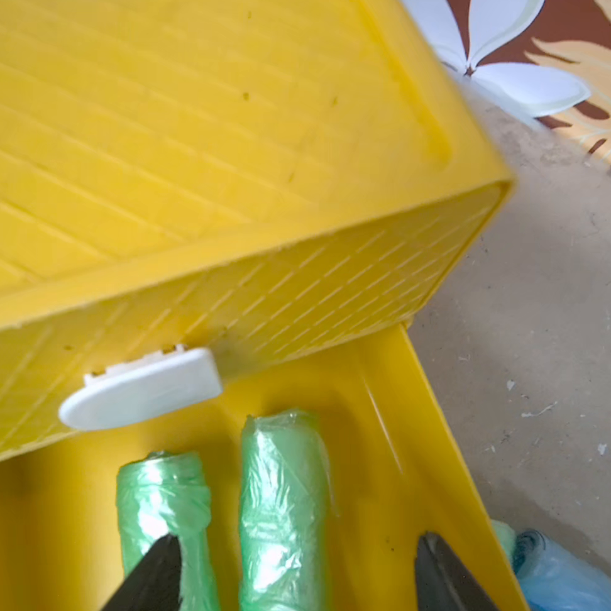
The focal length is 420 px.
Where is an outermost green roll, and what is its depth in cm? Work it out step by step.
Position in the image: (283, 487)
Edges: (242, 555), (324, 552)
Apparent size = sqrt((324 - 242)^2 + (555 - 552)^2) = 82 px
True size ≈ 3.3 cm
Depth = focal length * true size / apparent size = 420 * 3.3 / 82 = 16.9 cm
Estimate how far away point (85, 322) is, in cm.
8.2
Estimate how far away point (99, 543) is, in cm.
18.9
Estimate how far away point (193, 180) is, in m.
0.091
